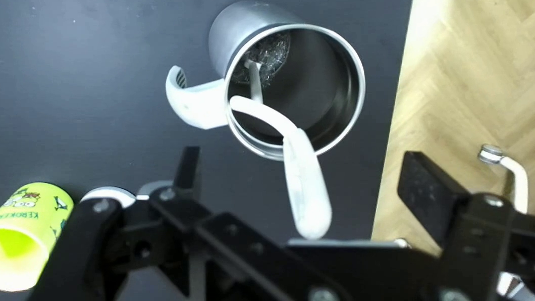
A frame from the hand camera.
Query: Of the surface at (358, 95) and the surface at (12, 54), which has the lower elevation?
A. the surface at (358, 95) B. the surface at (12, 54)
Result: B. the surface at (12, 54)
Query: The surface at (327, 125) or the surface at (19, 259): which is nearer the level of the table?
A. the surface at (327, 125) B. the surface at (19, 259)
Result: B. the surface at (19, 259)
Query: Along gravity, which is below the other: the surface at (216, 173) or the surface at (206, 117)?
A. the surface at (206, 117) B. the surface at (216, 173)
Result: B. the surface at (216, 173)
